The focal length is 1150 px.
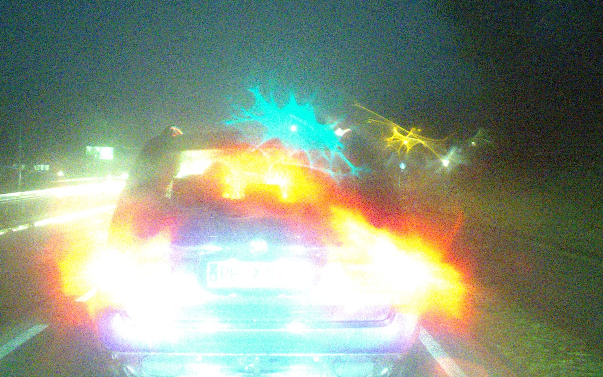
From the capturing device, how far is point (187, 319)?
5803 millimetres

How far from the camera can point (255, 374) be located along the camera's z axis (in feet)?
19.2

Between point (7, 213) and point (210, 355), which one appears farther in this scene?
point (7, 213)

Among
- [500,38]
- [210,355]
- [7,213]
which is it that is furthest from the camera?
[500,38]

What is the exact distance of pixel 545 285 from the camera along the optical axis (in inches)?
565

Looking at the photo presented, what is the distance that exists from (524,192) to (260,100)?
3241 cm

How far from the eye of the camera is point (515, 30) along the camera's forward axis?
1559 inches

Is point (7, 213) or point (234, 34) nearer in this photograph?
point (234, 34)

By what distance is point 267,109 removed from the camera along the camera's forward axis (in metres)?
5.88

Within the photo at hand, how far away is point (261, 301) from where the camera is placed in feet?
19.2

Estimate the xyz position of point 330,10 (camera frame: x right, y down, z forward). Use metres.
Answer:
(0.15, -0.89, 5.80)

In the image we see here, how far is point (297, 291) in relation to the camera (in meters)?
5.81

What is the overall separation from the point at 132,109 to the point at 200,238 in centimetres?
74

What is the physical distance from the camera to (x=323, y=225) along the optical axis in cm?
584

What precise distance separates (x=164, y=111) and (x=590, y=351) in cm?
442

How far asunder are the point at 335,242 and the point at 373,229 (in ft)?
0.66

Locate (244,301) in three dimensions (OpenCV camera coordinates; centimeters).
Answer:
(-29, 57, 584)

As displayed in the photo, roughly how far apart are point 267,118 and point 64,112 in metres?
1.04

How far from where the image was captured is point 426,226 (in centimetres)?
593

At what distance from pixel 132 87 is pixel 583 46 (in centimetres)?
2956

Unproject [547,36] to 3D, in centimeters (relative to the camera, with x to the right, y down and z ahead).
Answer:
(756, -466, 3536)

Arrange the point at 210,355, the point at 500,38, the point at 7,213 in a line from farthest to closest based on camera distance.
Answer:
1. the point at 500,38
2. the point at 7,213
3. the point at 210,355

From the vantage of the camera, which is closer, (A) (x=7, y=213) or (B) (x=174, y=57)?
(B) (x=174, y=57)
